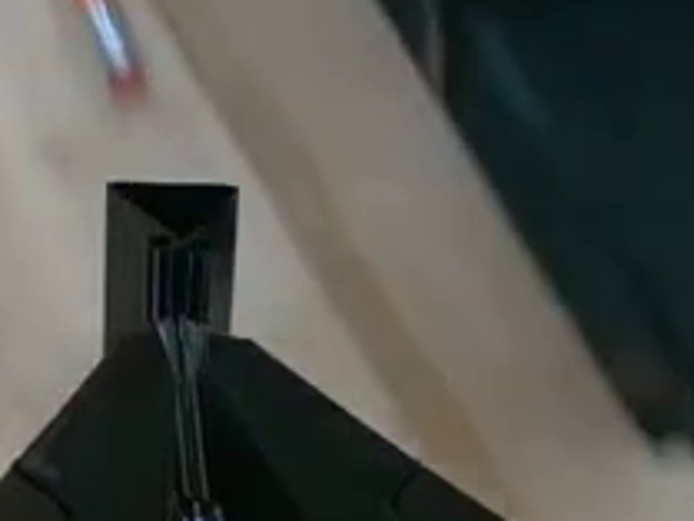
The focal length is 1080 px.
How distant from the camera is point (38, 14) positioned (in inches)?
9.28

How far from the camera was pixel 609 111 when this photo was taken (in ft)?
0.760

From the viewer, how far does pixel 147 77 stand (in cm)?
23.5

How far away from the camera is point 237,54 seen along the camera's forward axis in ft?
0.769

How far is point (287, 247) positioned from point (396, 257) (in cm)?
2.3

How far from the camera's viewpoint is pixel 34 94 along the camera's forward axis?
23.5 cm

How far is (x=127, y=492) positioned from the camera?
7.1cm

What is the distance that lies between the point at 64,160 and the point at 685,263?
0.128 m

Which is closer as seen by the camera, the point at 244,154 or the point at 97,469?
the point at 97,469

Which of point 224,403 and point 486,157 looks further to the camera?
point 486,157

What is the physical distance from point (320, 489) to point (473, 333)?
0.522 feet

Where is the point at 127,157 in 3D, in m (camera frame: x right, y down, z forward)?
(-0.048, -0.023, 0.234)

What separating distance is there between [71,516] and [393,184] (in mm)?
171

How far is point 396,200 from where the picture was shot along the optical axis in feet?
0.764

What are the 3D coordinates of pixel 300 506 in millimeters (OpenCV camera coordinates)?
(-3, 16, 74)

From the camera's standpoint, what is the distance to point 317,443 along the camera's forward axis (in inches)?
3.23
